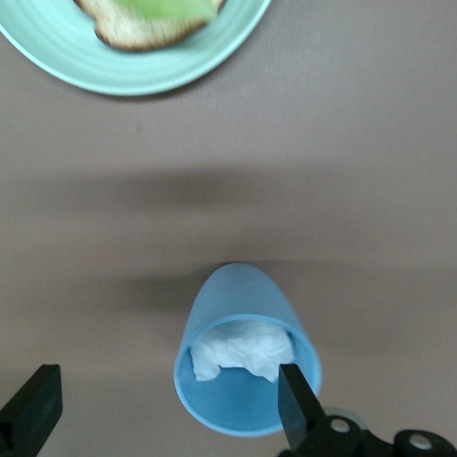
Q1. Determine the left-right offset of the green plate @ (50, 30) from the fingertips. [inches] Format: JSON Positive means right.
A1. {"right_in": -3.3}

Q2. How far apart sideways are the gripper tips and the mid-blue tapered plastic cup @ (236, 404), and in what direction, in inches? Format: JSON Positive means right.
A2. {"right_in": 1.4}

Q3. Tell me whether the hand should shift up or down, as the wrist camera sees it, to point at the green plate @ (50, 30). Format: JSON
A3. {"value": "up"}

